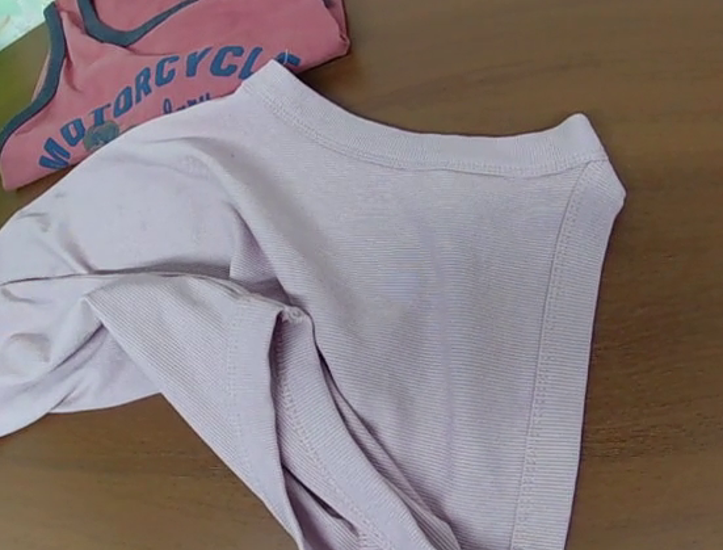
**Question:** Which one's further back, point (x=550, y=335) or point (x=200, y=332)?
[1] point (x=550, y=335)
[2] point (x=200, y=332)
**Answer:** [2] point (x=200, y=332)

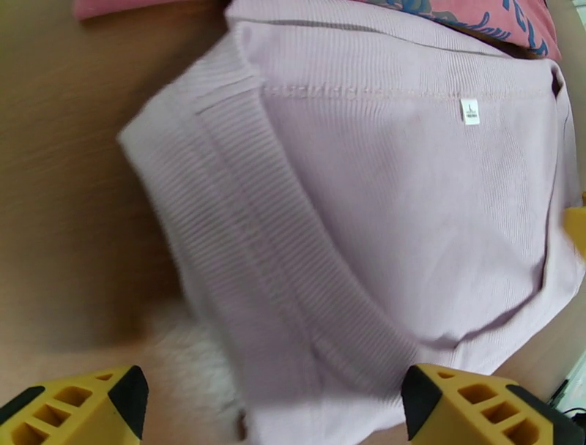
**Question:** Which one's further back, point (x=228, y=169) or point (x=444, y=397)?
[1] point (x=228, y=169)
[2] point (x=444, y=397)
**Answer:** [1] point (x=228, y=169)

